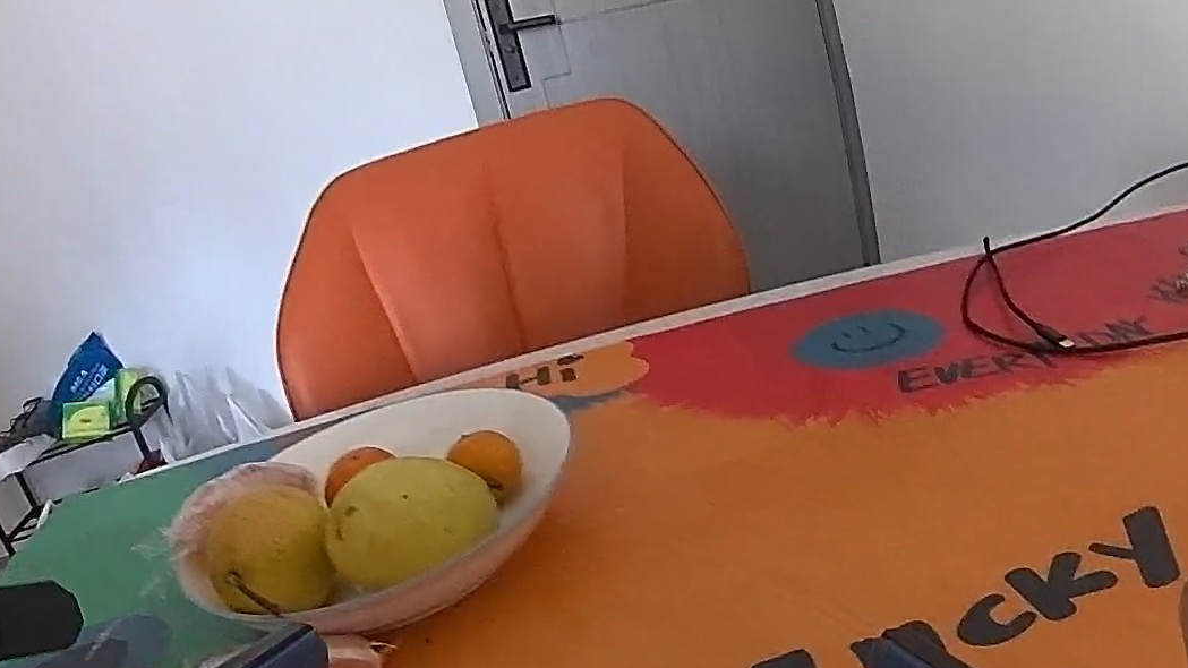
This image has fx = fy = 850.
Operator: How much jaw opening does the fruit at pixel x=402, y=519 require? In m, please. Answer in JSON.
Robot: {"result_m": 0.047}
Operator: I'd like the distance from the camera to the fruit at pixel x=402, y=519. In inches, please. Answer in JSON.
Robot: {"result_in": 12.4}
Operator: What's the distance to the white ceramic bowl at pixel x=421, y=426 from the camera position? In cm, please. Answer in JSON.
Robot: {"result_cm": 46.9}
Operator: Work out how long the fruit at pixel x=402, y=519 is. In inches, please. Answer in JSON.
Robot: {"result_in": 2.7}
